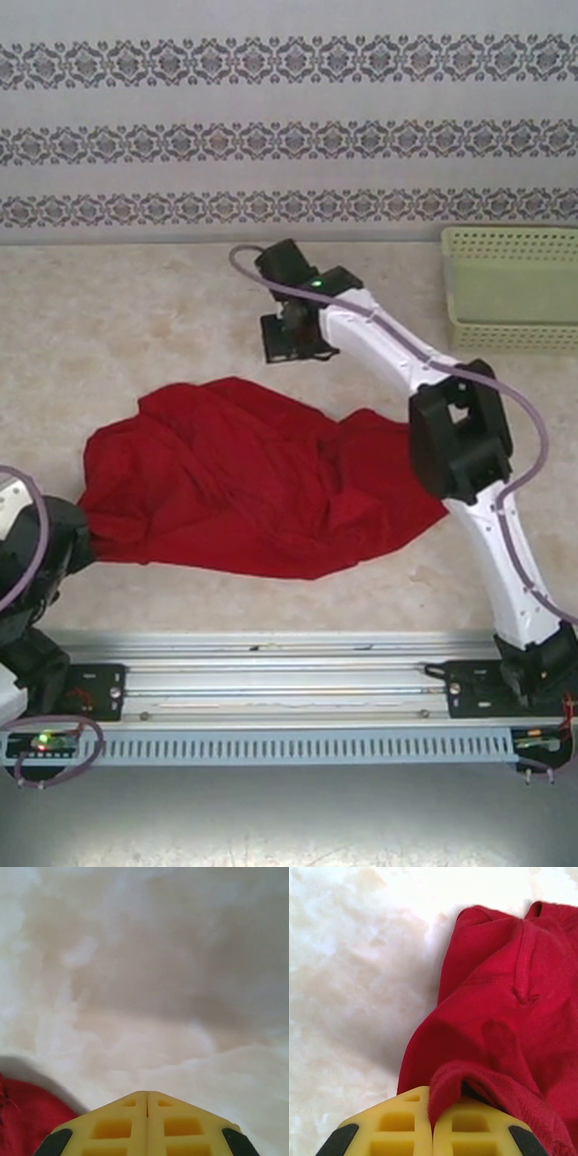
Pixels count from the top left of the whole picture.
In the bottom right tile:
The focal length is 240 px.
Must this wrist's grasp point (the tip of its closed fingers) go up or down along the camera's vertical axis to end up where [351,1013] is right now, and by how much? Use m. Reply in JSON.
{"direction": "up", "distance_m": 0.033}

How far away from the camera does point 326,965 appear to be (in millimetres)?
203

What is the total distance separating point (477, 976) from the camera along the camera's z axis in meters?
0.182

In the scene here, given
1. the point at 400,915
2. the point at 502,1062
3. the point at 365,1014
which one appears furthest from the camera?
the point at 400,915

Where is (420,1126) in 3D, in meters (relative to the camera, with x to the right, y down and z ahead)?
(-0.004, 0.031, 0.064)

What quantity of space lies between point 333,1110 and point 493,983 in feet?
0.509

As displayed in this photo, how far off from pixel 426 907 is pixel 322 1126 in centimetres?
22.2

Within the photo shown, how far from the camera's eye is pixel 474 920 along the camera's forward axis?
0.243 metres

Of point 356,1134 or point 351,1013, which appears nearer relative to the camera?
point 356,1134

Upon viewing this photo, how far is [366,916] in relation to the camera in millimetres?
225

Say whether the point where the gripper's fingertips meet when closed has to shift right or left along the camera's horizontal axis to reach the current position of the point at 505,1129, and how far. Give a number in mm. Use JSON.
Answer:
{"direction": "right", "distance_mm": 19}

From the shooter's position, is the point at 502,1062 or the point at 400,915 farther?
the point at 400,915

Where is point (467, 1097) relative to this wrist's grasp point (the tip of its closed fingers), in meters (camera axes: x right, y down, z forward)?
(0.011, -0.006, -0.014)

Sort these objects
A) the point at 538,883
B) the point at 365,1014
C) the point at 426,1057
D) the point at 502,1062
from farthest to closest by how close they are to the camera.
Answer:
1. the point at 538,883
2. the point at 365,1014
3. the point at 502,1062
4. the point at 426,1057

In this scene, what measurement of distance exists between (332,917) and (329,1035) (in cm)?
10.8

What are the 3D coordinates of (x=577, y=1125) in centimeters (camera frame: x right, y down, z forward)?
(12.7, 10.0, 20.6)

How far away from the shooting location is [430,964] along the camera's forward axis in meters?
0.234

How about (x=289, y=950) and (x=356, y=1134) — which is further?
(x=289, y=950)

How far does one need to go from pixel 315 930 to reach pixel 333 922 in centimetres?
1.8

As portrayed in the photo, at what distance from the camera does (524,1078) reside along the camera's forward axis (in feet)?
0.596

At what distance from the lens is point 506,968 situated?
0.188 m

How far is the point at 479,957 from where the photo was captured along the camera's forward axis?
210 mm

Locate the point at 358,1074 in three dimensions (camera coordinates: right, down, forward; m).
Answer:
(-0.060, 0.051, 0.189)

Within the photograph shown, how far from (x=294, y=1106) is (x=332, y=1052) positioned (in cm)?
4.6

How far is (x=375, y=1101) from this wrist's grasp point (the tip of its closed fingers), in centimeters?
11.2

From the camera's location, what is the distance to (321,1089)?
0.179 m

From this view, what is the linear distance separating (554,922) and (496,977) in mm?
125
